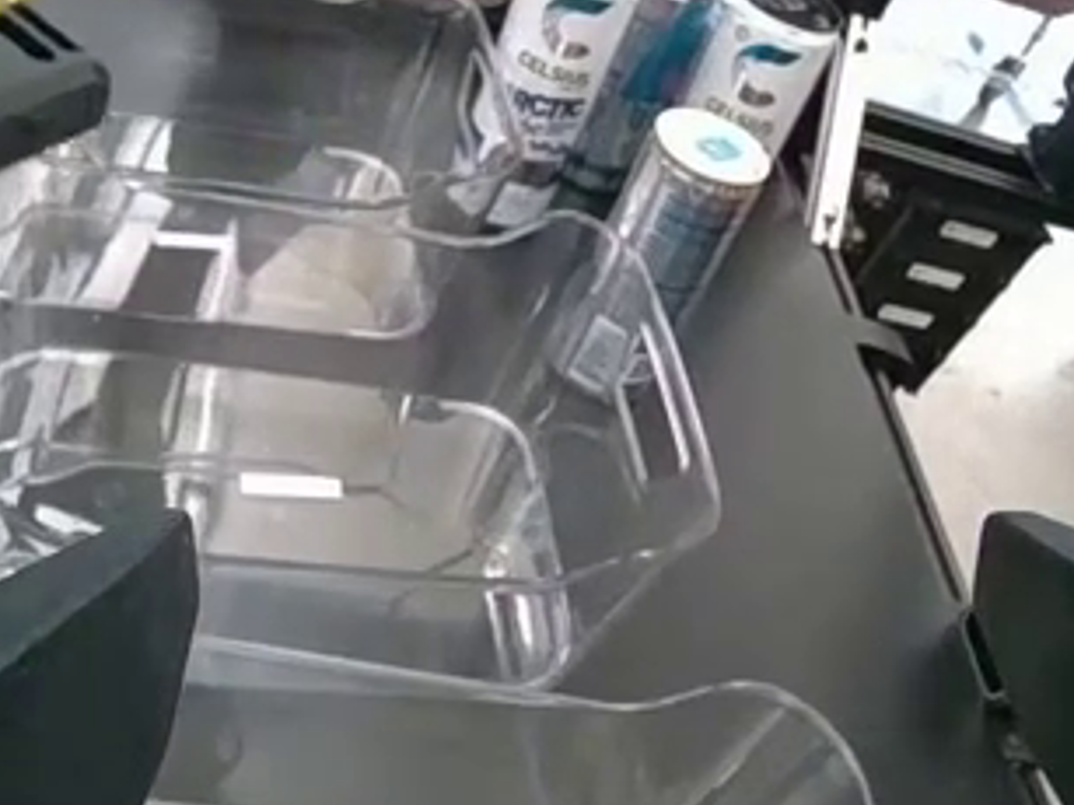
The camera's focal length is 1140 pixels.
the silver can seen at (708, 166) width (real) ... 5.1 centimetres
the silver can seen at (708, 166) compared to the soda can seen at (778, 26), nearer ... the silver can
